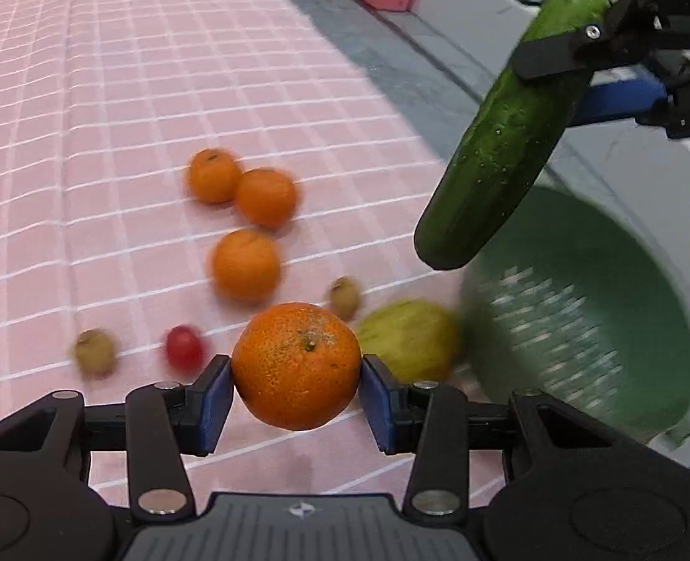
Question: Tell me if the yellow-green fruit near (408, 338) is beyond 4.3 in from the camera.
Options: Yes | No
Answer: Yes

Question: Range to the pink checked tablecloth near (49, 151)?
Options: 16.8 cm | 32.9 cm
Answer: 32.9 cm

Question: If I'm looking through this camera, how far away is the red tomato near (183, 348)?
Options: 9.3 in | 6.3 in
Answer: 9.3 in

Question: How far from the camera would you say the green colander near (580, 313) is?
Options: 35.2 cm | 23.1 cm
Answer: 35.2 cm

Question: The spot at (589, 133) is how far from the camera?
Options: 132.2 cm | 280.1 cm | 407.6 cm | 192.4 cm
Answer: 132.2 cm

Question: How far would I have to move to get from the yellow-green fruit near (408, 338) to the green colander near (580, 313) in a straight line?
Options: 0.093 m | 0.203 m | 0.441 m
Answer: 0.203 m

